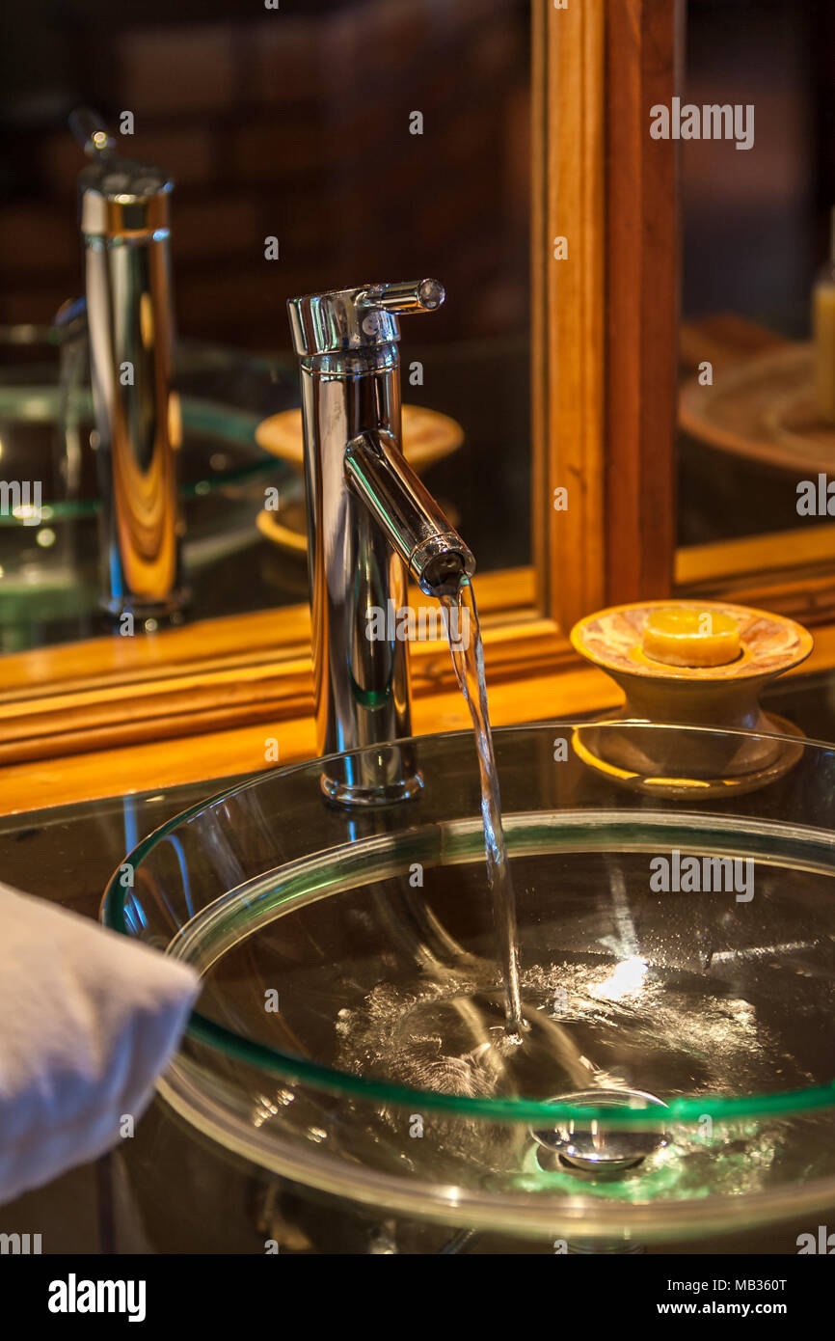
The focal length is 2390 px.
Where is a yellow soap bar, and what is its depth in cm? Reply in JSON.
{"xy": [690, 637], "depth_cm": 144.9}
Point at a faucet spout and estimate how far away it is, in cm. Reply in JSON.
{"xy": [363, 533], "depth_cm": 135.2}
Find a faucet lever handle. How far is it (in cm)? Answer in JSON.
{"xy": [404, 296], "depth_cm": 125.0}
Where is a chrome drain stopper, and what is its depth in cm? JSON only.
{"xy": [600, 1136], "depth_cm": 120.3}
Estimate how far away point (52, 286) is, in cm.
164.1
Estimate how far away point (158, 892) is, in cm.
127.0
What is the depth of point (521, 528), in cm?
166.3
